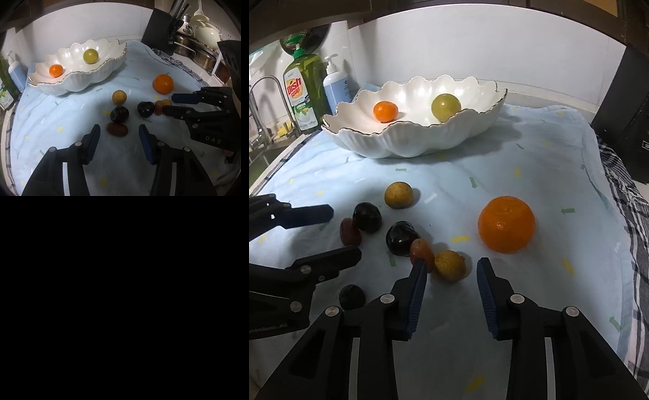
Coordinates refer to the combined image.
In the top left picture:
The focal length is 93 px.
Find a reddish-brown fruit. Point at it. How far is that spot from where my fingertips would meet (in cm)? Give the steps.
Where the fingertips would meet: at (119, 126), depth ~ 13.1 cm
Reddish-brown fruit: at (117, 129), depth ~ 12.5 cm
Ahead = object depth - fingertip depth = 12.5 - 13.1 = -0.6 cm
Right of the fingertips ~ -0.3 cm
Down from the fingertips ~ 0.2 cm
Straight-line distance = sqrt(ahead**2 + right**2 + down**2) = sqrt((-0.6)**2 + (-0.3)**2 + 0.2**2) = 0.7 cm
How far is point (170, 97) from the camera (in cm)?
17.5
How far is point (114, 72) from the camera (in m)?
0.236
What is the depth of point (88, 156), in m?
0.067
